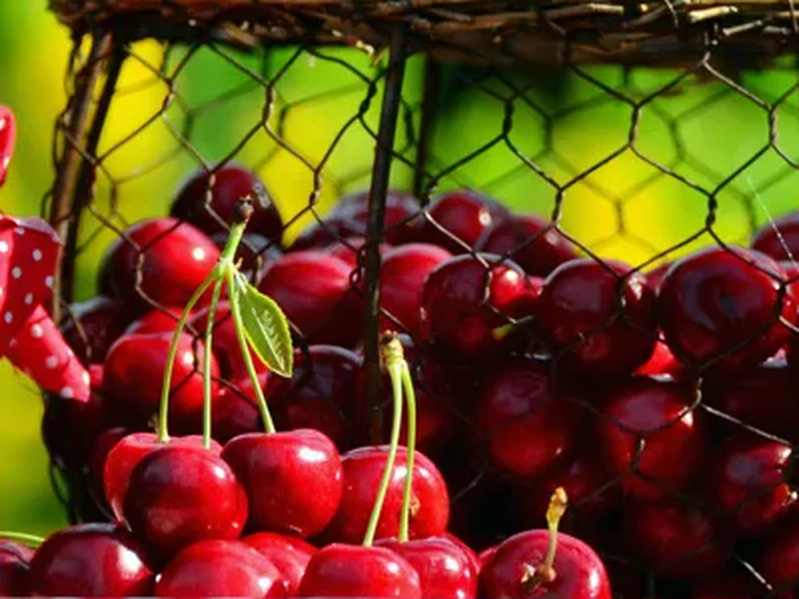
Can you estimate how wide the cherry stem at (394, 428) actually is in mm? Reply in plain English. About 2 mm across.
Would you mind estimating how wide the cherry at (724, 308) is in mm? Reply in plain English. Approximately 25 mm.
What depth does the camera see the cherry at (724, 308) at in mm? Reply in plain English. 592 mm from the camera.
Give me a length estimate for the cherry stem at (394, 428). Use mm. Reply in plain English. 37 mm, roughly.
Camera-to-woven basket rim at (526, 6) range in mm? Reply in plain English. I'd estimate 587 mm.
